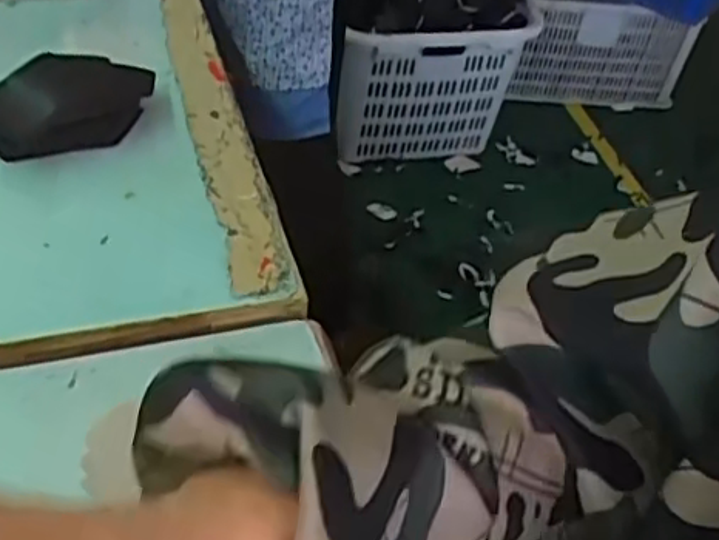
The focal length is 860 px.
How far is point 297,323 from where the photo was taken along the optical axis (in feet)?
2.31

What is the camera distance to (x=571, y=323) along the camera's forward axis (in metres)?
0.30

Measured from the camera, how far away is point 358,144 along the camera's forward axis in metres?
2.14

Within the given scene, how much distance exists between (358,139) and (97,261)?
1.45 metres

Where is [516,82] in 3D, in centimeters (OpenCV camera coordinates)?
(44.7, -53.5, 245.9)

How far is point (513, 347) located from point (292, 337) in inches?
15.89

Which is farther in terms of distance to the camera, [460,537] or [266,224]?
[266,224]

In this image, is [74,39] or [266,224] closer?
[266,224]

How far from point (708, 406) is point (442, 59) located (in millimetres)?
1820

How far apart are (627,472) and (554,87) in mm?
2390

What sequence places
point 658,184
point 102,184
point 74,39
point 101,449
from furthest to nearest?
point 658,184 > point 74,39 > point 102,184 > point 101,449

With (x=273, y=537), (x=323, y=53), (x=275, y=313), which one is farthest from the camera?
(x=323, y=53)

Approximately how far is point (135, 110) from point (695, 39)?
225.5 cm

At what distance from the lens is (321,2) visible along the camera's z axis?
3.874ft

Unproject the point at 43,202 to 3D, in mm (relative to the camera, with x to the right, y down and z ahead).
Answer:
(-274, -58, 745)

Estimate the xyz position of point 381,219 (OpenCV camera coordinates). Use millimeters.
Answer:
(54, -121, 2086)

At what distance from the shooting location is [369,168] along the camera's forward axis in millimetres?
2183

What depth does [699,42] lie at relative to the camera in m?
2.67

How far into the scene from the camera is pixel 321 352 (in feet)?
2.30

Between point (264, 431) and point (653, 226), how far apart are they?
0.627 ft

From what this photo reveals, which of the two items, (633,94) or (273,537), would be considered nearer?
(273,537)

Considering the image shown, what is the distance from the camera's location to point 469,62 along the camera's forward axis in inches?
80.99

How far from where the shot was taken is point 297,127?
1301mm
